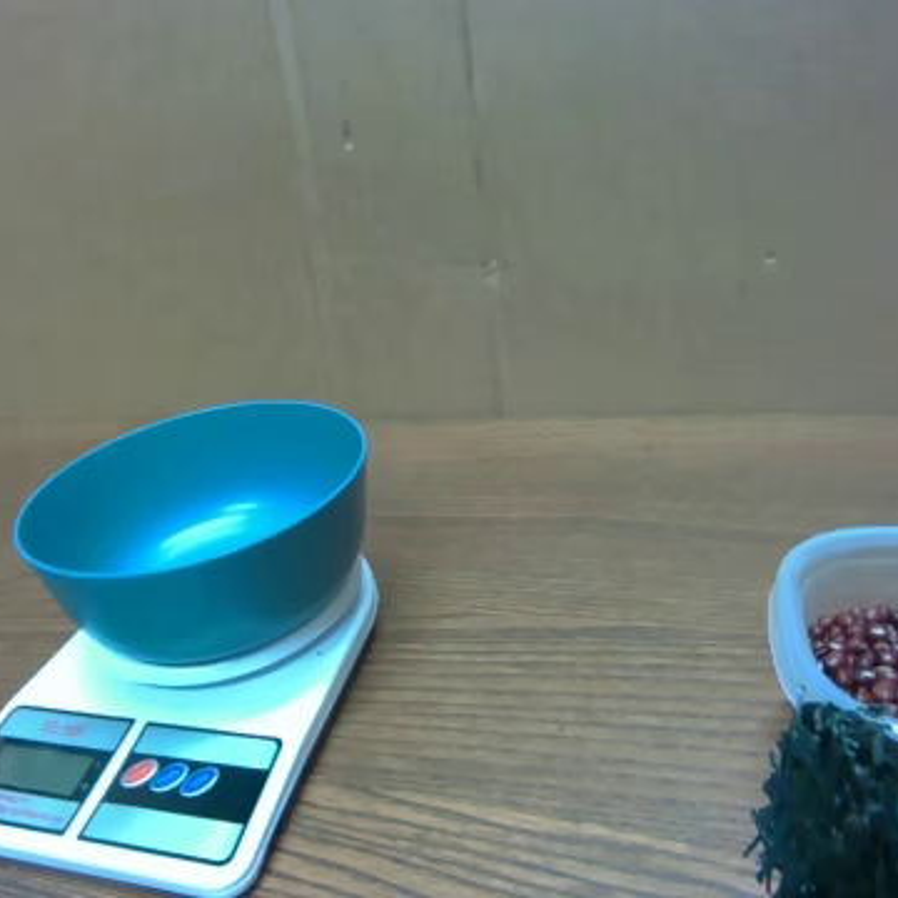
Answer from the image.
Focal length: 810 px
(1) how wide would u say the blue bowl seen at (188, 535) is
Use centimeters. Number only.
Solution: 13.9
